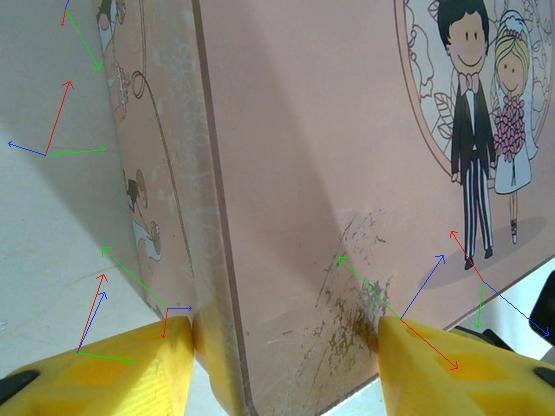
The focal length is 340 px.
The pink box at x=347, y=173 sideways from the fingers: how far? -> right by 1.5 centimeters
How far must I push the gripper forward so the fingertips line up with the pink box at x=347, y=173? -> 0.8 centimeters
